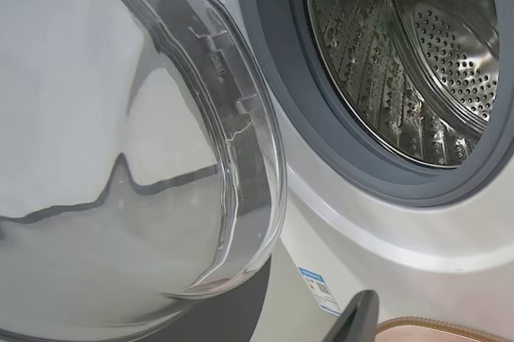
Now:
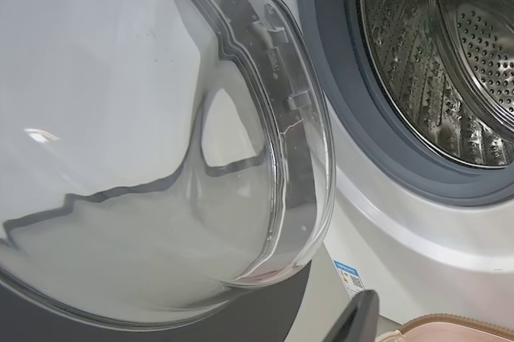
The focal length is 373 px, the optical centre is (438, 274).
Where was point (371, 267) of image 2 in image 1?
[336, 273]
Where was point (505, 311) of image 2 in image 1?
[470, 311]
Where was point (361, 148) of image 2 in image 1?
[317, 151]
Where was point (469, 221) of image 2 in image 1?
[428, 221]
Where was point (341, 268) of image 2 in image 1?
[306, 275]
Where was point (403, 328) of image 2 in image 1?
hidden
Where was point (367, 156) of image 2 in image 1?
[322, 160]
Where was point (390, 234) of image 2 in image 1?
[352, 239]
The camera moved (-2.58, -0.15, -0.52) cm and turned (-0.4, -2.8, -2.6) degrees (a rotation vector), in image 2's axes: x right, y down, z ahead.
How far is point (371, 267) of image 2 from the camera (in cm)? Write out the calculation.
In image 1: (336, 273)
Lens distortion: small
Without the rotation = (336, 273) rotated by (0.4, 2.8, 2.6) degrees = (356, 266)
Parallax in x = 356 − 371 = -15 px
Pixels from centre = 356 − 438 = -82 px
Depth = (focal length × move right − pixels from centre × move ahead) ÷ parallax = (373 × (-2.58) − (-82) × (-0.52)) ÷ (-15) = (-962.34 − 42.64) ÷ (-15) = -1004.98 ÷ (-15) = 67.0 cm
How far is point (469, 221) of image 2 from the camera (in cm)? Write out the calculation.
In image 1: (428, 221)
Lens distortion: small
Without the rotation = (428, 221) rotated by (0.4, 2.8, 2.6) degrees = (449, 218)
Parallax in x = 449 − 469 = -20 px
Pixels from centre = 449 − 438 = 11 px
Depth = (focal length × move right − pixels from centre × move ahead) ÷ parallax = (373 × (-2.58) − 11 × (-0.52)) ÷ (-20) = (-962.34 − (-5.72)) ÷ (-20) = -956.62 ÷ (-20) = 47.8 cm
